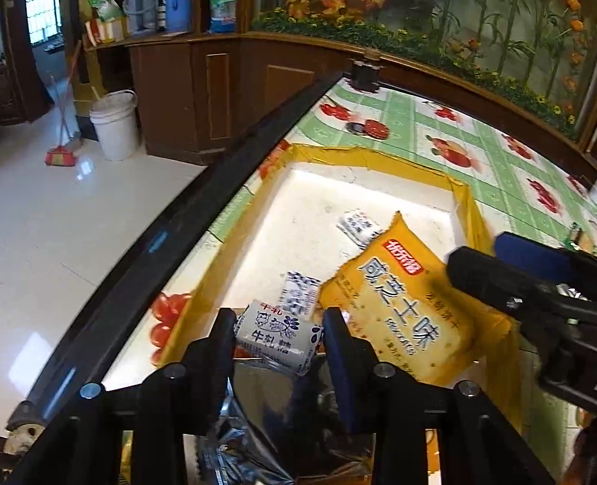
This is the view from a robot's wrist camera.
nearer the camera, the point at (451, 63) or the point at (160, 160) = The point at (451, 63).
depth to the point at (411, 396) = 68 mm.
line length the point at (307, 287) to the point at (411, 396) = 98 mm.
the point at (307, 287)/the point at (56, 174) closer to camera = The point at (307, 287).
farther object (the point at (408, 267) | the point at (290, 231)) = The point at (290, 231).
